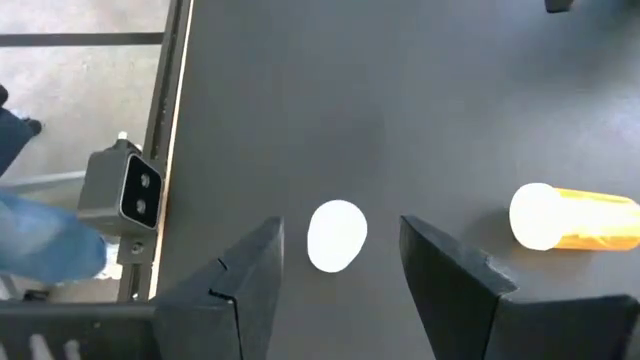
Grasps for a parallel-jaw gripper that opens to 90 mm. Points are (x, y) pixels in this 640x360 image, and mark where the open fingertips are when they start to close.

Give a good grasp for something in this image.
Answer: [[294, 226], [374, 259]]

